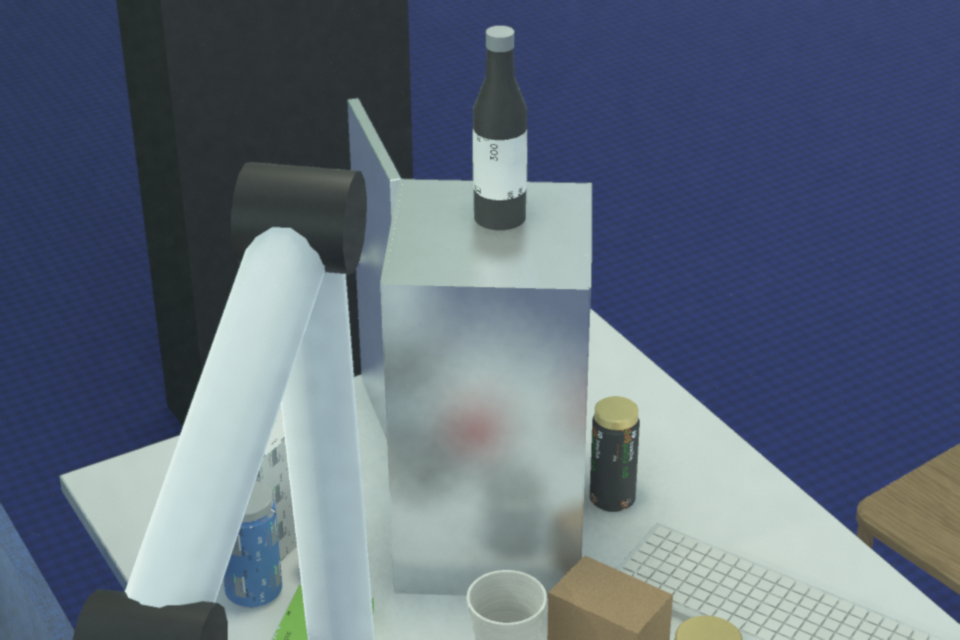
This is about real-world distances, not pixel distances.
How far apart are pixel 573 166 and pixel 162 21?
1.849 meters

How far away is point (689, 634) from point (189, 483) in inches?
29.58

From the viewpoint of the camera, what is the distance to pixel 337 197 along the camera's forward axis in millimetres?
1458

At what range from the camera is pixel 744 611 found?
215.3 centimetres

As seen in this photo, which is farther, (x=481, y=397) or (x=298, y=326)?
(x=481, y=397)

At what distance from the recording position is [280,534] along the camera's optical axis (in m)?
2.236

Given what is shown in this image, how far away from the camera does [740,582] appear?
7.218ft

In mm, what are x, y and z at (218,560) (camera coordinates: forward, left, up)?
(1367, 197, -181)

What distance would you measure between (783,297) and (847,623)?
229.3 cm

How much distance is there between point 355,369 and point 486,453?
6.071ft

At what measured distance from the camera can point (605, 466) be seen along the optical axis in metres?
2.288

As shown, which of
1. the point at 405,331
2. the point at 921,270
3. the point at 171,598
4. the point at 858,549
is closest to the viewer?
the point at 171,598

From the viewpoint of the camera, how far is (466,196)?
2117 mm

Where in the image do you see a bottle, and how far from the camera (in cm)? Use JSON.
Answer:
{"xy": [500, 139], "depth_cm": 198.8}

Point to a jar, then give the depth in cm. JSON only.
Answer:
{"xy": [614, 454], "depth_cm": 227.4}

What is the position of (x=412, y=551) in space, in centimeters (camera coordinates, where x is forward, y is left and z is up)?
(216.9, 8.1, -27.7)

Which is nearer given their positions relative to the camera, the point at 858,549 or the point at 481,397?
the point at 481,397

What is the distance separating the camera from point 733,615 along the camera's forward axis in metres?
2.152

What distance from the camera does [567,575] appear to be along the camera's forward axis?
6.958 feet
